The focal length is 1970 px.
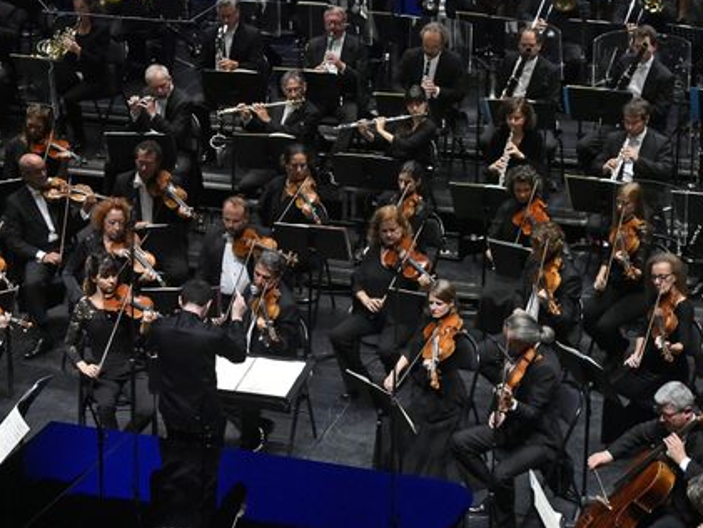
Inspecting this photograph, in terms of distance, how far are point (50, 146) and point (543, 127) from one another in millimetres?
3409

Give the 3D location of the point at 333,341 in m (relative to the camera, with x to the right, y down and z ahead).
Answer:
(-0.11, 0.48, 12.14)

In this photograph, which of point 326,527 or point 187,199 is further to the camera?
point 187,199

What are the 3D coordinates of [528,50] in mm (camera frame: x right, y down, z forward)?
(1253, -1507, 13920)

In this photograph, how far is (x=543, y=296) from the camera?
1168 centimetres

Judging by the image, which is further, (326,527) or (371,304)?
(371,304)

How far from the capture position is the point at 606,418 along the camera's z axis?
1133 centimetres

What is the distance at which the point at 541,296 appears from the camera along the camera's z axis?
11.7 metres

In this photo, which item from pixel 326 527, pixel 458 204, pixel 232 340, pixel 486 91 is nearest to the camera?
pixel 326 527

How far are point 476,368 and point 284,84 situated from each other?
3626mm

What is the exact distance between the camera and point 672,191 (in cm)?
1243

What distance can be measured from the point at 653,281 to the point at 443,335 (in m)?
1.29

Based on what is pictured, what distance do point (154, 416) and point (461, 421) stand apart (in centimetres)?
171

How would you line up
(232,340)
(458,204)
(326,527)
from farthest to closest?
1. (458,204)
2. (232,340)
3. (326,527)

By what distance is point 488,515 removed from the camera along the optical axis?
34.5 feet

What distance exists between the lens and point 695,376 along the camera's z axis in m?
11.4

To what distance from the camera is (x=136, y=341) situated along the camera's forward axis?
11.4 metres

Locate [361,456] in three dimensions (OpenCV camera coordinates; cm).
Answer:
(6, 113, 1157)

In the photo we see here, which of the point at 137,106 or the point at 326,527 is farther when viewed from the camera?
the point at 137,106

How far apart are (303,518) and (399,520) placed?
45 cm

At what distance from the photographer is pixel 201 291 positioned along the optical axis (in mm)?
10691

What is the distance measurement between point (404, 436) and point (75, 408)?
237 cm

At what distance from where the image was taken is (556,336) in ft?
39.0
